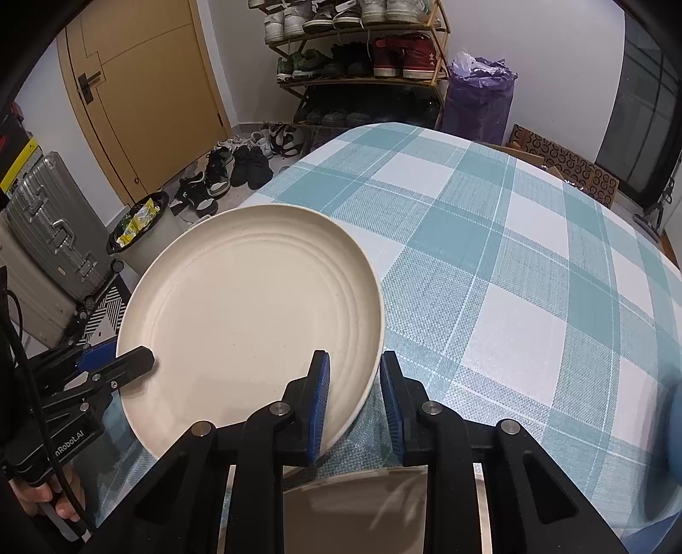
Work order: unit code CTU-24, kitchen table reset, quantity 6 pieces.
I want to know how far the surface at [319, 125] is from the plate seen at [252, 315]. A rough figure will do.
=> 102 centimeters
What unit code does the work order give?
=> The work order gives the unit code CTU-24.
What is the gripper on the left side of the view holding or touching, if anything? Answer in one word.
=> Plate
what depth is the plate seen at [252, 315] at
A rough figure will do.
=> 17 centimeters
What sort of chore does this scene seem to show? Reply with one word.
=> Stacking
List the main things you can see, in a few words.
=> Plates, grippers, checked tablecloth, shoes, shoe rack, suitcase, bin, door
